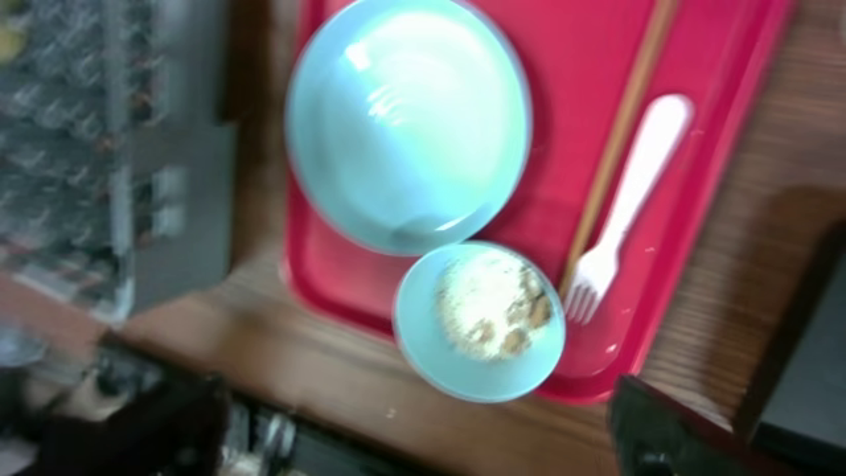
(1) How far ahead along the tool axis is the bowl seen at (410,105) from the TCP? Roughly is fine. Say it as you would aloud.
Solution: Two hundred fifty-nine millimetres
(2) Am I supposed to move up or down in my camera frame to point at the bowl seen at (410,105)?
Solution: Up
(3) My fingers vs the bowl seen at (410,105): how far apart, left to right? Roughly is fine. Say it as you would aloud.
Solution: Left: eight millimetres
